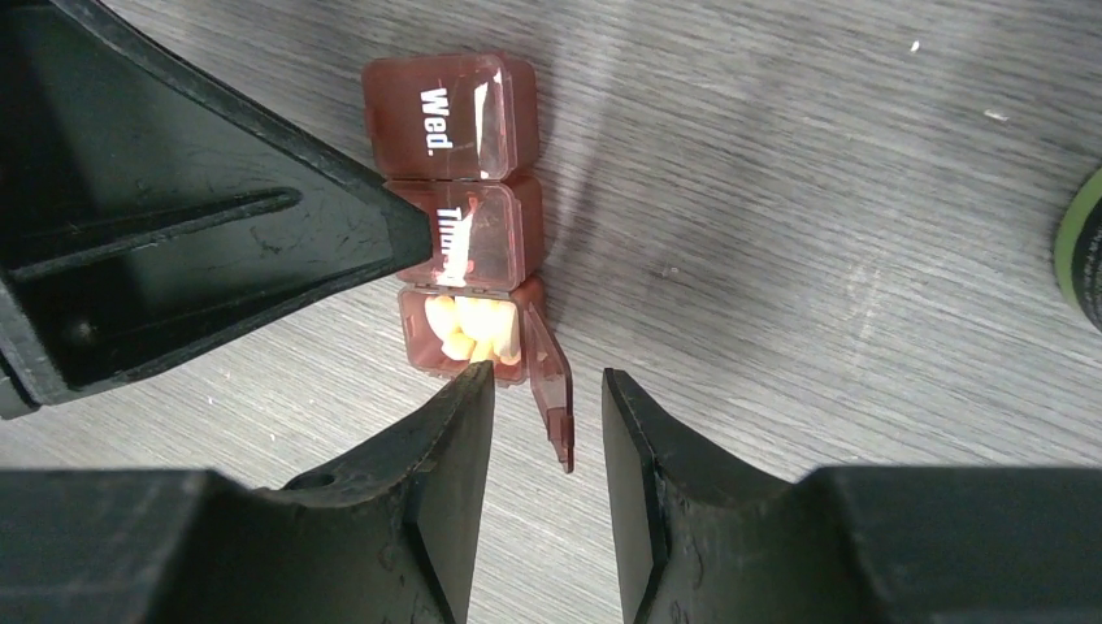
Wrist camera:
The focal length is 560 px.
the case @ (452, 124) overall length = 4.2 cm.
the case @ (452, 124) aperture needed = 2.8 cm.
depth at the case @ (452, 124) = 13.2 cm.
